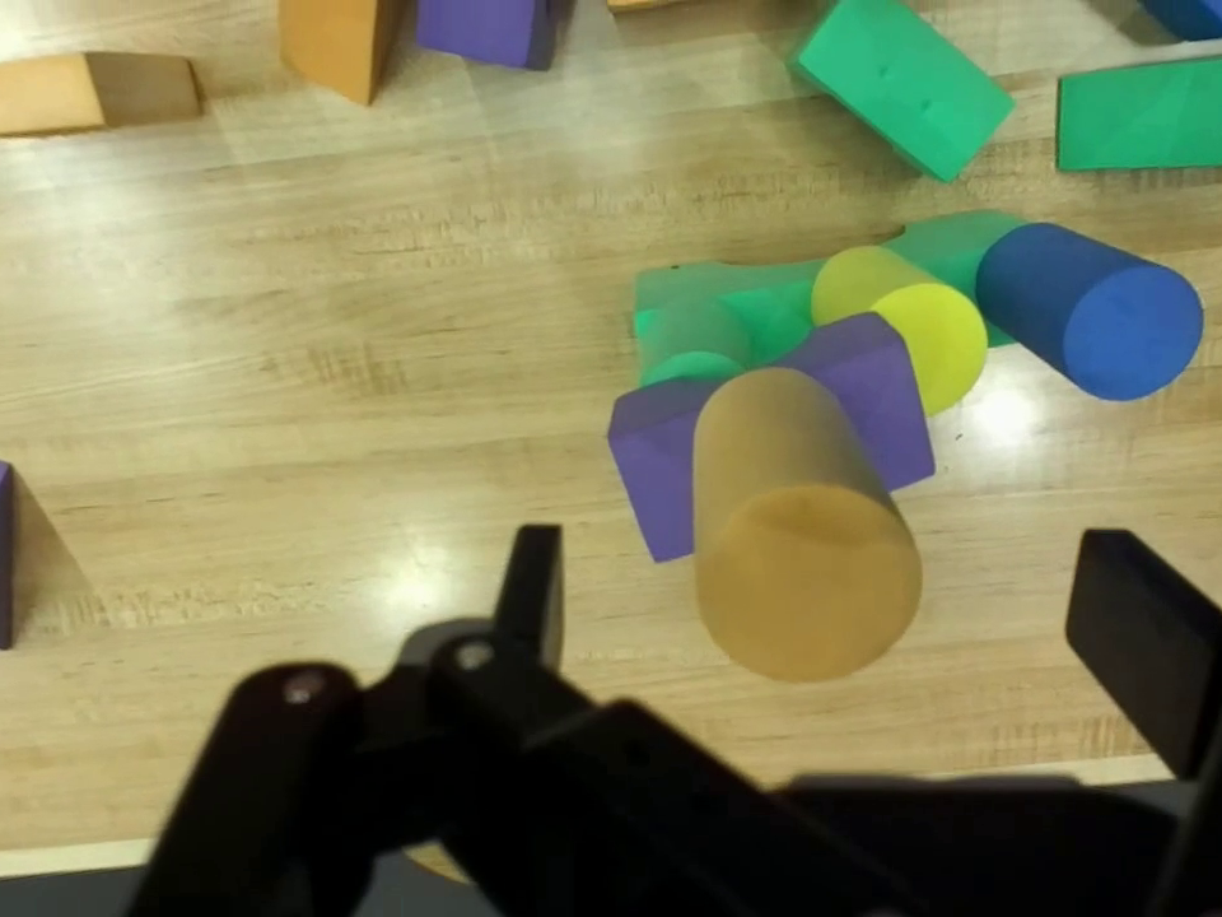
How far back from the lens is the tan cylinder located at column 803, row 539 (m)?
The tan cylinder located at column 803, row 539 sits about 0.15 m away.

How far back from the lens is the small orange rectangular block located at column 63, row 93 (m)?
The small orange rectangular block located at column 63, row 93 sits about 0.30 m away.

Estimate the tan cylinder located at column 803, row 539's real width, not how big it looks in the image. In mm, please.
roughly 35 mm

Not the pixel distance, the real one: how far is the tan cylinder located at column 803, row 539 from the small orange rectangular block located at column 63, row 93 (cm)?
Roughly 29 cm.

